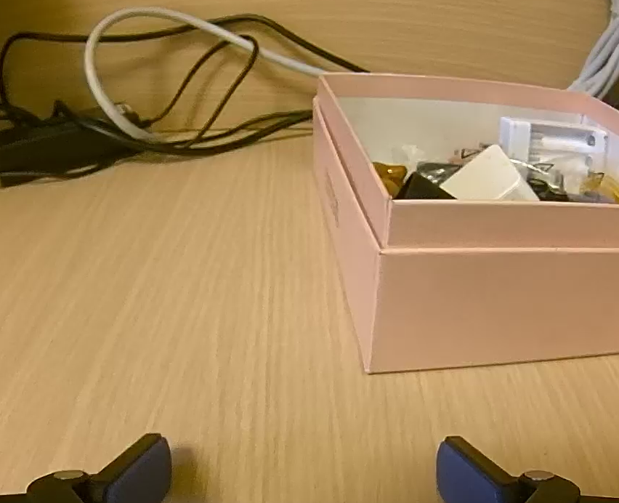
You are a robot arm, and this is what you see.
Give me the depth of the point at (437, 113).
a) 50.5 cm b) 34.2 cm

b) 34.2 cm

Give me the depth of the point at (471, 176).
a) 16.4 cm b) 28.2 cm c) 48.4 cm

b) 28.2 cm

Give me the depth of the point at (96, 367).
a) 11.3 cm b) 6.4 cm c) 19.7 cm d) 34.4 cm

c) 19.7 cm

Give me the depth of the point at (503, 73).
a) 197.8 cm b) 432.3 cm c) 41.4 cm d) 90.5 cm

c) 41.4 cm

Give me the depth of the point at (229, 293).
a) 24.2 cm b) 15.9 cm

a) 24.2 cm

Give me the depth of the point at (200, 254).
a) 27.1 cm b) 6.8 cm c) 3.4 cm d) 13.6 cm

a) 27.1 cm

